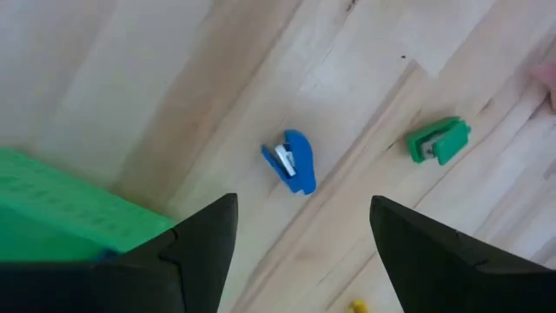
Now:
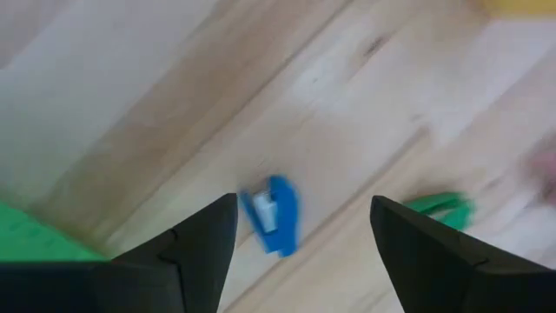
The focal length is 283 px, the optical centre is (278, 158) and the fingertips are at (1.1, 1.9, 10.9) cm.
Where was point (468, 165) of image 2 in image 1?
[462, 91]
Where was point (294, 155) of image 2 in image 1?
[300, 109]
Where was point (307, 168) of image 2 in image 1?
[314, 118]
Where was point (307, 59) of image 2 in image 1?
[296, 29]
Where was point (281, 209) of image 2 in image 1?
[297, 155]
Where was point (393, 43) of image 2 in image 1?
out of view
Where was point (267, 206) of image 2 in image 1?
[285, 154]
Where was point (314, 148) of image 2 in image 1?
[317, 100]
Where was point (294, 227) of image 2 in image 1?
[311, 168]
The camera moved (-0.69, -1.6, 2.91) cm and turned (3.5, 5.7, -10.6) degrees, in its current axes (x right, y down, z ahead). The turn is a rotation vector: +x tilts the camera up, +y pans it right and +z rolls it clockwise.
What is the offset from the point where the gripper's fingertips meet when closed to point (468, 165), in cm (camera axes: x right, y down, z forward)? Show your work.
Same point in image 1: (462, 91)
Lens distortion: small
Without the rotation = (462, 91) rotated by (-3.5, -5.7, 10.6) degrees = (430, 142)
Disparity in x = 430 − 468 = -38 px
Pixels from centre = 430 − 278 = 152 px
Depth = (focal length × move right − pixels from centre × move ahead) ÷ disparity = (283 × (-0.69) − 152 × 2.91) ÷ (-38) = (-195.27 − 442.32) ÷ (-38) = -637.59 ÷ (-38) = 16.8 cm
Right of the camera ≈ 11.5 cm
Down from the camera ≈ 0.4 cm
From the fingertips = (right, down, depth) − fingertips = (11.5, 0.4, 16.8) − (1.1, 1.9, 10.9) = (10.4, -1.5, 5.9) cm
Between the fingers? no
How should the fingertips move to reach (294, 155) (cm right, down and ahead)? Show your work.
Same point in image 1: (300, 109)
Lens distortion: small
Without the rotation = (300, 109) rotated by (-3.5, -5.7, 10.6) degrees = (279, 129)
Disparity in y = 129 − 155 = -26 px
Pixels from centre = 129 − 158 = -29 px
Depth = (focal length × move down − pixels from centre × move ahead) ÷ disparity = (283 × (-1.6) − (-29) × 2.91) ÷ (-26) = (-452.8 − (-84.39)) ÷ (-26) = -368.41 ÷ (-26) = 14.2 cm
Right of the camera = (x − centre x) × depth ÷ focal length = (294 − 278) × 14.2 ÷ 283 = 0.8 cm
Down from the camera = (y − centre y) × depth ÷ focal length = (155 − 158) × 14.2 ÷ 283 = -0.2 cm
From the fingertips = (right, down, depth) − fingertips = (0.8, -0.2, 14.2) − (1.1, 1.9, 10.9) = (-0.3, -2.1, 3.3) cm
Between the fingers? no
